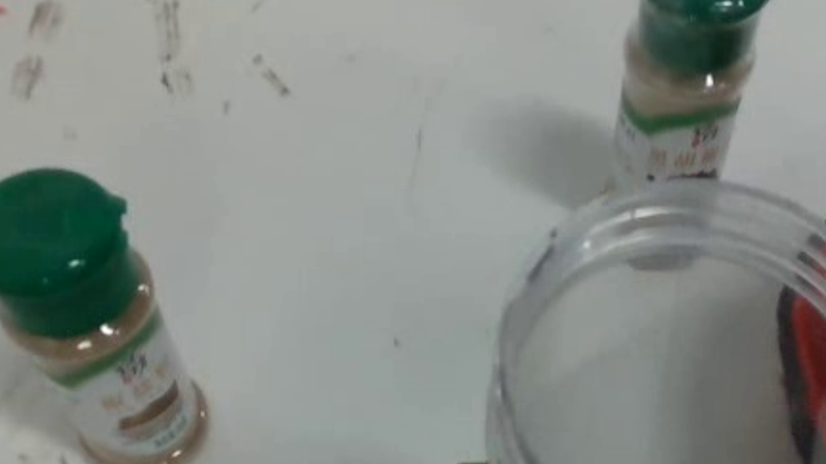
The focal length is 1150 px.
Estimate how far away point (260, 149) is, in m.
0.42
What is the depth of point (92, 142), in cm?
42.3
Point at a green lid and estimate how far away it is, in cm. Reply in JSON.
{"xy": [46, 245], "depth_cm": 27.0}
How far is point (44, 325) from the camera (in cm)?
28.1
